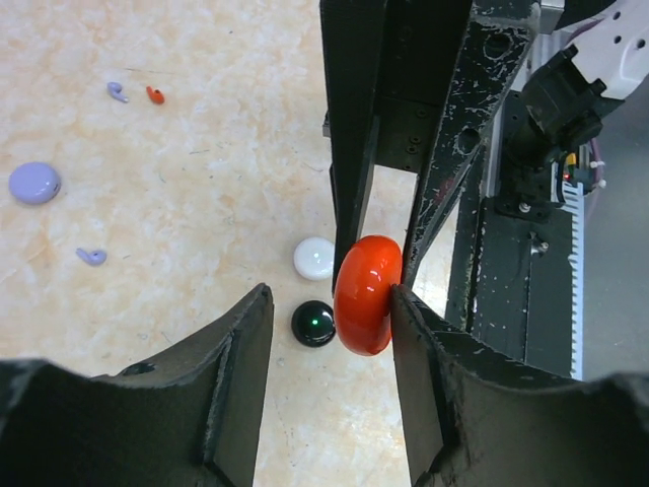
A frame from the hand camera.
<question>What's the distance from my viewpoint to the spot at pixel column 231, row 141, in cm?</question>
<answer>It's about 50.0 centimeters away.</answer>
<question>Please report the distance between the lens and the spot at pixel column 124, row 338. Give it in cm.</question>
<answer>Looks like 40.6 centimeters.</answer>
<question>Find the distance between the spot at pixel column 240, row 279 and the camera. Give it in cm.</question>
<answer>Its depth is about 43.9 centimeters.</answer>
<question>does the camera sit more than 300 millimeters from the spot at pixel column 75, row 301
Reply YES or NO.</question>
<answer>YES.</answer>
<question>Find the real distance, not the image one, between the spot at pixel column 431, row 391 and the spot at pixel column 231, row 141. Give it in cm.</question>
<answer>Around 46.7 centimeters, point to point.</answer>
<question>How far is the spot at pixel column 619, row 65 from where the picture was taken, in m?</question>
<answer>It's about 0.357 meters away.</answer>
